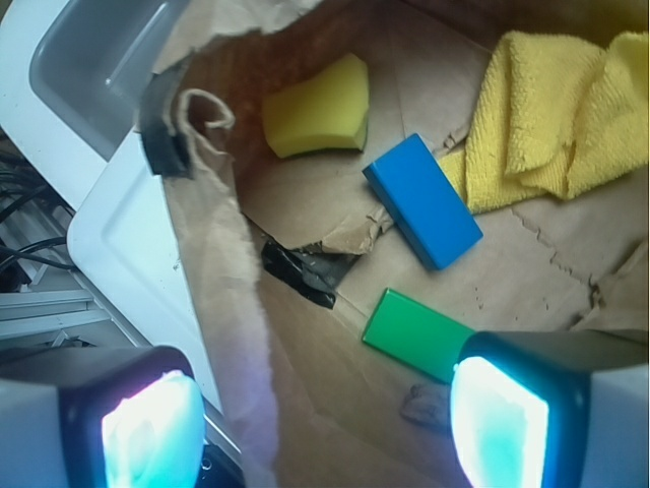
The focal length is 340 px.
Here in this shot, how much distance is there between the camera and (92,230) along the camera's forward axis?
0.699 feet

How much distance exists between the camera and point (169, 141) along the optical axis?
68mm

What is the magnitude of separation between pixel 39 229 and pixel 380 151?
247mm

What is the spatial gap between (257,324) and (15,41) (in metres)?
0.411

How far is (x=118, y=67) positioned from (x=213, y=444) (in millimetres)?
349

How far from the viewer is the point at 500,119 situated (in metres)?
0.153

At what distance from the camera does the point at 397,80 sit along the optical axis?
0.181 m

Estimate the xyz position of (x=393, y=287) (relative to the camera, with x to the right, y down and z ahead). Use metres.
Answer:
(0.045, 0.020, 0.177)

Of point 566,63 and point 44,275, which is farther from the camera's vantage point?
point 44,275

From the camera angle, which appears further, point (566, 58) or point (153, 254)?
point (153, 254)

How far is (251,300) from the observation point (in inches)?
2.60

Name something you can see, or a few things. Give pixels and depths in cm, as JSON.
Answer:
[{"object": "flat green block", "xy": [416, 337], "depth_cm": 16.1}, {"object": "blue block", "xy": [423, 200], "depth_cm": 15.5}]

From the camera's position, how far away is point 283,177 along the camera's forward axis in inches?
7.43

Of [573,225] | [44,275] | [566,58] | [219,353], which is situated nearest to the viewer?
[219,353]

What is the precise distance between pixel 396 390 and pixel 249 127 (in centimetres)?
15.6

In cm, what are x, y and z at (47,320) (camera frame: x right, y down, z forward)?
(-15.2, 4.2, 18.4)

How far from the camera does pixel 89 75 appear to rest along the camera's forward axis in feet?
1.009

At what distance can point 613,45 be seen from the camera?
0.114 m
